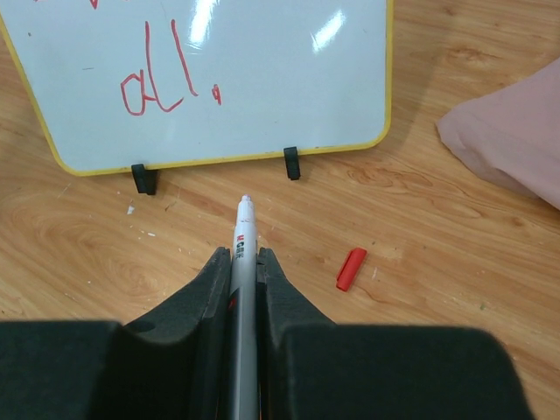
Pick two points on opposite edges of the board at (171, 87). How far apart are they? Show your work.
Actual span ≈ 34.4 cm
Endpoints: (27, 87), (389, 87)
Span in the image = 389 − 27 = 362 px
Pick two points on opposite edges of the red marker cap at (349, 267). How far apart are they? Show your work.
Actual span ≈ 4.1 cm
Endpoints: (339, 289), (360, 248)
Span in the image = √((360 − 339)² + (289 − 248)²) = 46 px
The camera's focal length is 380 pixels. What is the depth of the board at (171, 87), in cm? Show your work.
Distance = focal length × actual span ÷ span in the image = 380 × 34.4 ÷ 362 = 36.1 cm
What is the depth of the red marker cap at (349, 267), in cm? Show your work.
Distance = focal length × actual span ÷ span in the image = 380 × 4.1 ÷ 46 = 33.9 cm
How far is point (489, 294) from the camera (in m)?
0.32
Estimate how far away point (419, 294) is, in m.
0.33
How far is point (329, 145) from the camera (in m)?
0.37
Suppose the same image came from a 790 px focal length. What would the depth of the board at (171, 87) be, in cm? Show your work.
Distance = focal length × actual span ÷ span in the image = 790 × 34.4 ÷ 362 = 75.1 cm
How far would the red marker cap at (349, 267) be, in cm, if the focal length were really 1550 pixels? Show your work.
Distance = focal length × actual span ÷ span in the image = 1550 × 4.1 ÷ 46 = 138.2 cm
